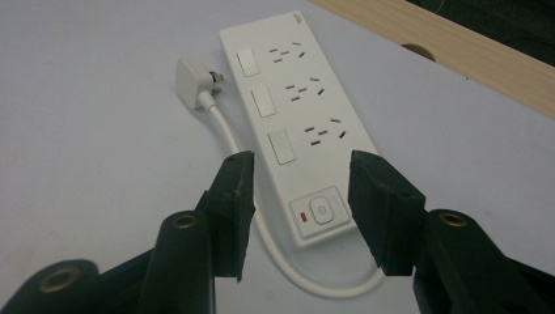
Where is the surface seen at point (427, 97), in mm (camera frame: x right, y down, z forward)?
(144, -57, 272)

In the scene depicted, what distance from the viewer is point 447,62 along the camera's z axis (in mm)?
304

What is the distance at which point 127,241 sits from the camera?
22.0 centimetres

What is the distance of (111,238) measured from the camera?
0.220 meters

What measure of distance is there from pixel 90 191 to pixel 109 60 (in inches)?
5.51

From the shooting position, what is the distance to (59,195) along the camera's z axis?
0.765ft

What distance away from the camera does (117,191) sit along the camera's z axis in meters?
0.235

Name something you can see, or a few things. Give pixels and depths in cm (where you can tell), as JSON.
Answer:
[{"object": "white cord", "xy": [236, 148]}, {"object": "strip", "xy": [297, 138], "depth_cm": 22.7}]

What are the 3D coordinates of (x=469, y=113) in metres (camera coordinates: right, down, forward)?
(0.180, -0.041, 0.265)

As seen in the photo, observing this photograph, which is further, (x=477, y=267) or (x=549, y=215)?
(x=549, y=215)

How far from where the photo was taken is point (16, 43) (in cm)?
29.7

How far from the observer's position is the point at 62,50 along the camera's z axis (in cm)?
29.5

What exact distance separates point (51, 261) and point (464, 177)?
0.337 m

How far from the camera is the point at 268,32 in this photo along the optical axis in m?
0.271

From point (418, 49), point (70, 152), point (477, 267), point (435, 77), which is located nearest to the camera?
point (477, 267)

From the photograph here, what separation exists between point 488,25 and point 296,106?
148.2cm

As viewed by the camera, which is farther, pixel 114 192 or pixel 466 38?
pixel 466 38

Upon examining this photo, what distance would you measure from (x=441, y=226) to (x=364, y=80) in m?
0.238
